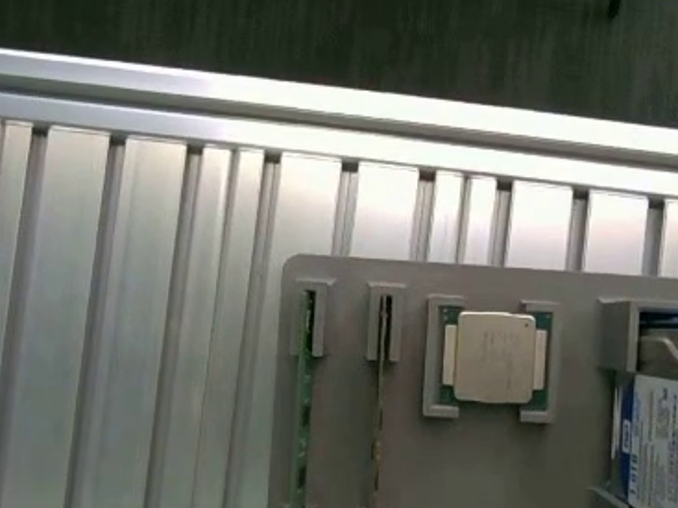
Q1. Estimate how far from the lens pixel (x=449, y=84) is. Report lengths in inches. No need to be exact. Don't use digits.
A1. forty-nine inches

Q2. Is the grey tray seen at (x=534, y=501) at less than 30 inches from the camera? Answer yes or no.
A2. yes

Q3. How far is the processor seen at (x=496, y=359) from where the picture was taken (inches)? No need to be exact. Don't use digits.
A3. fourteen inches

Q4. For this image, determine the depth of pixel (x=65, y=200). Report lengths in inches. No need to be exact. Don't use digits.
A4. fifteen inches

Q5. What is the direct line distance between the processor seen at (x=496, y=359) and the grey tray seen at (x=534, y=501) (inches)? No need to be exact. Don't use digits.
A5. three inches

Q6. distance from camera to pixel (x=366, y=169) (inches)? No need to be exact. Don't use digits.
A6. fifteen inches

Q7. Work out how far pixel (x=37, y=122) is from the camera's viewpoint. Report lengths in inches. No need to be exact. Don't use digits.
A7. fifteen inches

Q8. what depth is pixel (x=320, y=333) at
Report lengths in inches. No need to be exact. Don't use digits.
A8. thirteen inches

